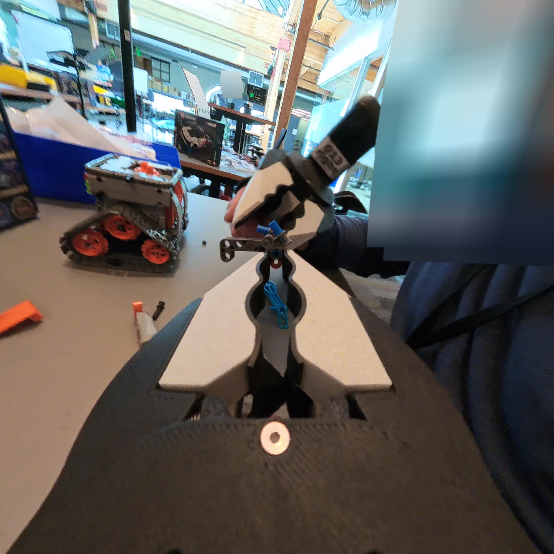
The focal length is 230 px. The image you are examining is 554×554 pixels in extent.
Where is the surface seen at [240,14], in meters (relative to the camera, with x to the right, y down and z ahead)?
(-0.742, -5.376, 4.762)

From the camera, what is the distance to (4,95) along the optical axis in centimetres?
175.1

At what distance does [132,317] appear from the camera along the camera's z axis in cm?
25.1

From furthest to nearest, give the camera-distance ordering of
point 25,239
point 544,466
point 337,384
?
point 25,239 → point 544,466 → point 337,384

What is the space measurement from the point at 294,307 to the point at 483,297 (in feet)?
0.786

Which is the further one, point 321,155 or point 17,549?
point 321,155

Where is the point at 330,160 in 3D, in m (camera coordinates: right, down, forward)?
(0.060, -0.129, 0.258)

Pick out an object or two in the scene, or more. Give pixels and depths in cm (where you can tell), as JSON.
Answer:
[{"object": "small brick assembly", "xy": [239, 244]}, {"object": "grey table", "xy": [75, 344], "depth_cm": 20.9}, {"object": "blue bin", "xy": [54, 168], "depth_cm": 39.0}]

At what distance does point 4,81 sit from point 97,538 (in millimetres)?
3005

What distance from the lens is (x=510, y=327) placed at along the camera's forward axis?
20.5cm

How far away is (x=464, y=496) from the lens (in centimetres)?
4.2

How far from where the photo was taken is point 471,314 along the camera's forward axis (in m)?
0.233

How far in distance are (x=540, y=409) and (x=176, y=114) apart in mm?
2140

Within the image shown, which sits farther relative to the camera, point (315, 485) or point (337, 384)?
point (337, 384)

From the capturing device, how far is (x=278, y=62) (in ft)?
15.275

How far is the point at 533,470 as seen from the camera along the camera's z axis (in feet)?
0.551

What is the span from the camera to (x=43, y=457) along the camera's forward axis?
145 mm

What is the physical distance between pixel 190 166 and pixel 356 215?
4.102 feet
